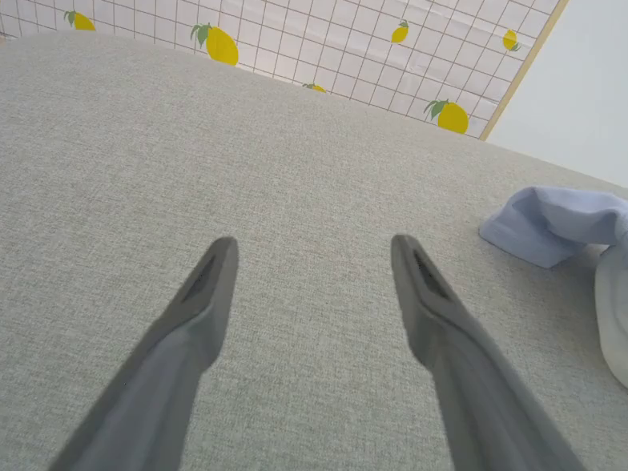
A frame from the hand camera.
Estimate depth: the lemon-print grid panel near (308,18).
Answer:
Seen from the camera, the lemon-print grid panel near (308,18) lies at a depth of 839 millimetres.
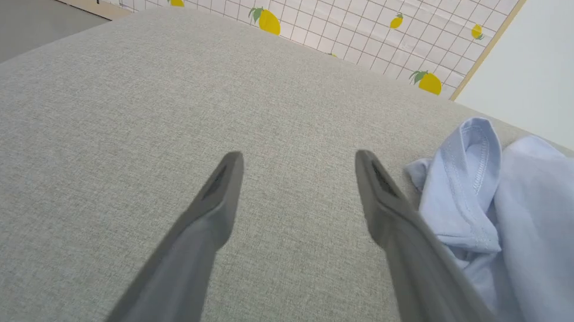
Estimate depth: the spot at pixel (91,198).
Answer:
Seen from the camera, the spot at pixel (91,198) lies at a depth of 186 millimetres.
